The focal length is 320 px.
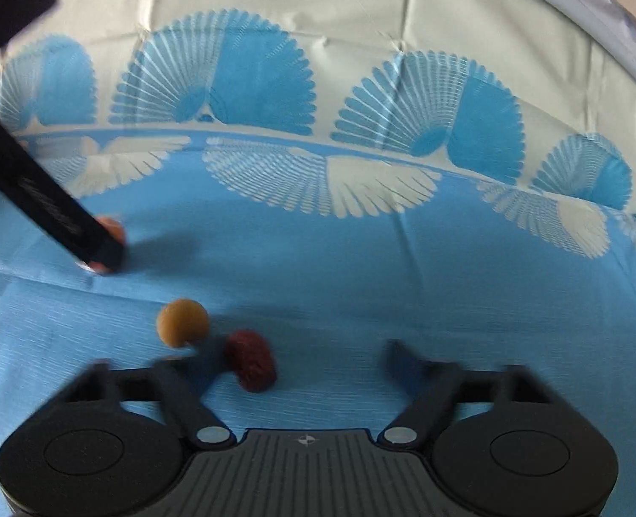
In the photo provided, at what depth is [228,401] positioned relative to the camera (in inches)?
5.24

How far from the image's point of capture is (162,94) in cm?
33.1

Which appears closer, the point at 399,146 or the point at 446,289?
the point at 446,289

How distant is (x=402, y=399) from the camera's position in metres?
0.144

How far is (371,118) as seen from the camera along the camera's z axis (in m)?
0.357

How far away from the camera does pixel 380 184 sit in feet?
1.027

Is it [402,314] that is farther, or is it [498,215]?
[498,215]

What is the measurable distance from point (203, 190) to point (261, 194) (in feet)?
0.185

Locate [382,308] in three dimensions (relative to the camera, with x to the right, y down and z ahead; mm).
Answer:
(39, 30, 188)

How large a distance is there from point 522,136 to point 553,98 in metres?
0.089

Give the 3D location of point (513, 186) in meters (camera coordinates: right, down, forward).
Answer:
(0.265, -0.099, 0.364)

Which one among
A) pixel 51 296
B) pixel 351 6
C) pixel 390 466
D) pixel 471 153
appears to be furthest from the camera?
pixel 471 153

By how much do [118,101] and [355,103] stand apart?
1.029 ft

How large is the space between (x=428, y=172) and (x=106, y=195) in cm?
35.4

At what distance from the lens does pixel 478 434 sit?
53mm

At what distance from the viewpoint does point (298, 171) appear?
32.0 cm

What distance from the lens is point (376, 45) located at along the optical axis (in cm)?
31.2

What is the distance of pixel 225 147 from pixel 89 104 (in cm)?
23.0

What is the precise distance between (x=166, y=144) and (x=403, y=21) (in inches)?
12.98

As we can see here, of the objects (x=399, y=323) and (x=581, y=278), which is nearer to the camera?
(x=399, y=323)

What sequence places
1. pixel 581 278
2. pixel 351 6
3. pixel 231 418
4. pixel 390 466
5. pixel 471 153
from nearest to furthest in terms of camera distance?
pixel 390 466 < pixel 231 418 < pixel 581 278 < pixel 351 6 < pixel 471 153

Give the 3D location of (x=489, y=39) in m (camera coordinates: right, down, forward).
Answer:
(0.225, -0.287, 0.295)

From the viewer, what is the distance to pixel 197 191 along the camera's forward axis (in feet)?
0.906
